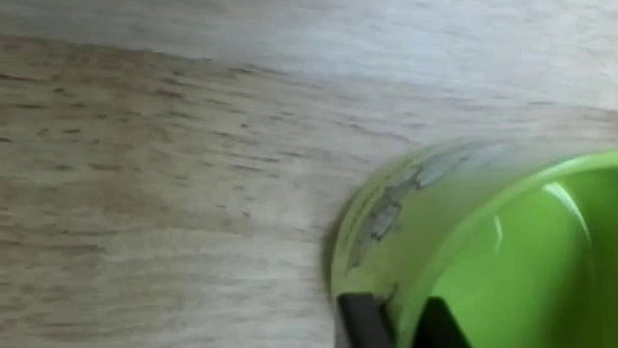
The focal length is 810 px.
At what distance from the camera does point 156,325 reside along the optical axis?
247 mm

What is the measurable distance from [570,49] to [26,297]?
0.183 meters

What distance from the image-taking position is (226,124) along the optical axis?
249mm

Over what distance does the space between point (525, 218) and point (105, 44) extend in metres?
0.134

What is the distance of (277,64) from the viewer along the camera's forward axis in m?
0.251

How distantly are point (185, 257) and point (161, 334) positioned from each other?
0.083 ft

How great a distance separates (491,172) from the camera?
16.9 cm

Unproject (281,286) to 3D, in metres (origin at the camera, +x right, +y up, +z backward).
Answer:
(-0.009, -0.035, -0.251)

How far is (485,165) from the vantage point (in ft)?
0.584

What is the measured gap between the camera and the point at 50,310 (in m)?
0.243

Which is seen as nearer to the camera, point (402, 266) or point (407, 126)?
point (402, 266)

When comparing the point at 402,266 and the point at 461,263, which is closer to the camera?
the point at 402,266

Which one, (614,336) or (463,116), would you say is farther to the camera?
(463,116)

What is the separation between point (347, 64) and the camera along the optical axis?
0.253 meters

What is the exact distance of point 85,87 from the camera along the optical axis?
0.803 ft

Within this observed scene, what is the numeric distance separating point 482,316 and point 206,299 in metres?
0.083

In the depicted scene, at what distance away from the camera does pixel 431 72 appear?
255 mm

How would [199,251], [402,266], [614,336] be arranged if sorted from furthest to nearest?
[199,251], [614,336], [402,266]

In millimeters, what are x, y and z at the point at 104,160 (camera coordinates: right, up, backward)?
(-62, 4, -245)

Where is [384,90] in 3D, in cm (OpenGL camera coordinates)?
(2.3, 2.5, -25.4)

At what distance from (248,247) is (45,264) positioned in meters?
0.063

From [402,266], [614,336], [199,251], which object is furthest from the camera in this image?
[199,251]

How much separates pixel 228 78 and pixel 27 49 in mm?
61
